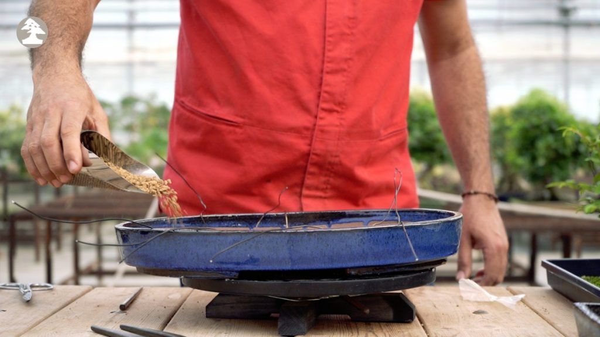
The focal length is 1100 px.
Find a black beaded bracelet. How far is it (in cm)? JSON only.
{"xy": [480, 192], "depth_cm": 206.0}
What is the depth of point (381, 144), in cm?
193.3
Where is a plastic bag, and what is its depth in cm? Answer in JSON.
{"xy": [483, 295], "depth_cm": 163.2}
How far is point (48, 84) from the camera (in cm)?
155.1
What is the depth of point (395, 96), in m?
1.97
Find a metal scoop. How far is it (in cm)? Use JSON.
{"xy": [102, 169], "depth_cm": 150.9}
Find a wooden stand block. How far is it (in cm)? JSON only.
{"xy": [312, 309], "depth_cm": 146.0}
